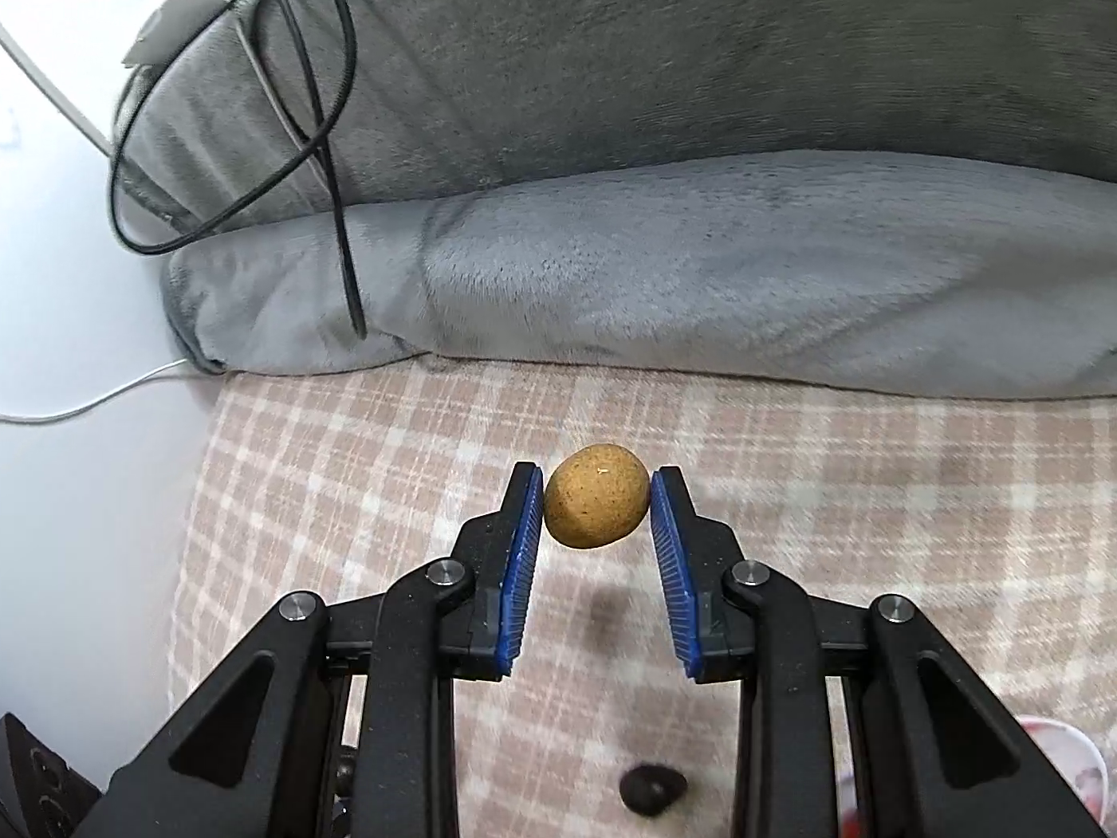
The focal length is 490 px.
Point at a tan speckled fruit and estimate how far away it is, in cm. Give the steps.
Location: (598, 493)
Edge pixels: (596, 444), (596, 547)
Span in pixels = 547 - 444 = 103 px
True span ≈ 2.7 cm
Depth = focal length · true span / span in pixels = 490 · 2.7 / 103 = 12.8 cm
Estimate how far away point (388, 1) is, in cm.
12.2
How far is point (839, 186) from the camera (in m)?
0.140
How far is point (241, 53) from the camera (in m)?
0.141
